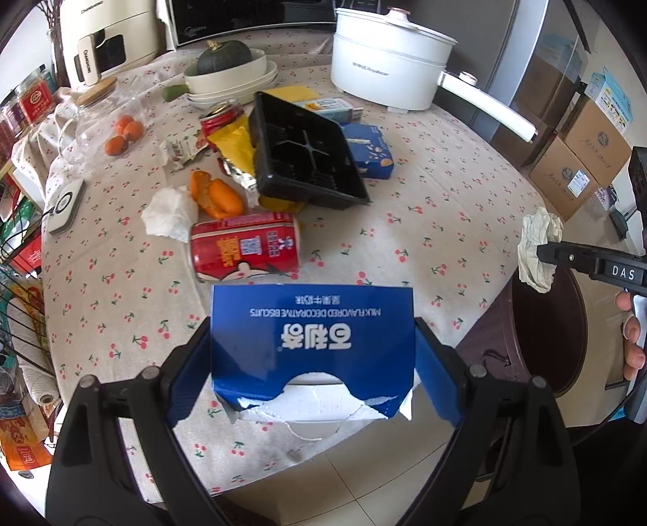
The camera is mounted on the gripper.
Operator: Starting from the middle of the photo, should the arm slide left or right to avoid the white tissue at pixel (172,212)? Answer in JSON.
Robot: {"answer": "right"}
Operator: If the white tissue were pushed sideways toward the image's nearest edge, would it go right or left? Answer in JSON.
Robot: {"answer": "left"}
